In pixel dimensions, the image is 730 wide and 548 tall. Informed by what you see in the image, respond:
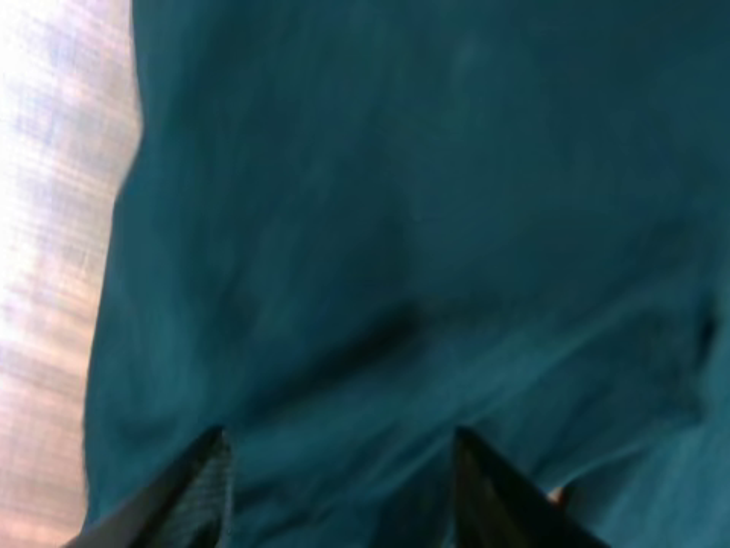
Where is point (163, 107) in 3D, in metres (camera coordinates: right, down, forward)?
(-0.057, -0.047, 0.138)

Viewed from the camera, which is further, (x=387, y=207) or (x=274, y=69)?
(x=387, y=207)

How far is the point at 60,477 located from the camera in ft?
0.531

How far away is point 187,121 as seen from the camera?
0.467ft

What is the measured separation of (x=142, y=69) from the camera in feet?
0.435

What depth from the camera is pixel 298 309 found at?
0.177 metres

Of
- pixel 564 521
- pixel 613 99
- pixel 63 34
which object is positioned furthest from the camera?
pixel 613 99

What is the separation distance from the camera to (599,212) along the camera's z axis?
0.220 m

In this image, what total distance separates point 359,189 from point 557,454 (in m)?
0.168

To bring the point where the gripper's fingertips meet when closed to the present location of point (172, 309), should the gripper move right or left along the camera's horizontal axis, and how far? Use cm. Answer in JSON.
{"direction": "left", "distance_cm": 5.8}

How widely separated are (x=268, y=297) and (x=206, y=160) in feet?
0.167

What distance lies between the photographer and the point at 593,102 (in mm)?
200

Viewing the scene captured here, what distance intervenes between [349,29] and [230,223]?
0.071 m

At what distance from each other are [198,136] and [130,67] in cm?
2.5

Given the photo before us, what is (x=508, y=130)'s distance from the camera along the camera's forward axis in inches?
7.41

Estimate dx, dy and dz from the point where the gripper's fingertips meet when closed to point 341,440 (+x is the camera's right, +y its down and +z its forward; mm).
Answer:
(-5, 33, 101)

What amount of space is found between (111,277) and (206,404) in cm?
5.5

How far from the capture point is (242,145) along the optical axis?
15.2 centimetres

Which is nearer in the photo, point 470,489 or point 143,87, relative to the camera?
point 470,489

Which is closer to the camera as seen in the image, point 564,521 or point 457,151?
point 564,521

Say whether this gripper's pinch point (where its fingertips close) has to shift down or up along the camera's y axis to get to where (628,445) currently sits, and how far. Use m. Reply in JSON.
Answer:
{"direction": "down", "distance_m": 0.053}

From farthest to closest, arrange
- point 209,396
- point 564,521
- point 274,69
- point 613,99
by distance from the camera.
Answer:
point 613,99 > point 209,396 > point 274,69 > point 564,521

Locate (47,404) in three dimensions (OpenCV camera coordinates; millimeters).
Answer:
(-101, 41, 152)

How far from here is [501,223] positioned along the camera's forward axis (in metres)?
0.201

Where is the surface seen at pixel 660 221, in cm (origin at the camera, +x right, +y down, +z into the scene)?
(13.9, -2.5, 23.6)

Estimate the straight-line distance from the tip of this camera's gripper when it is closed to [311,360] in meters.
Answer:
0.090

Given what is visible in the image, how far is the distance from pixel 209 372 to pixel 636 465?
23.4 cm
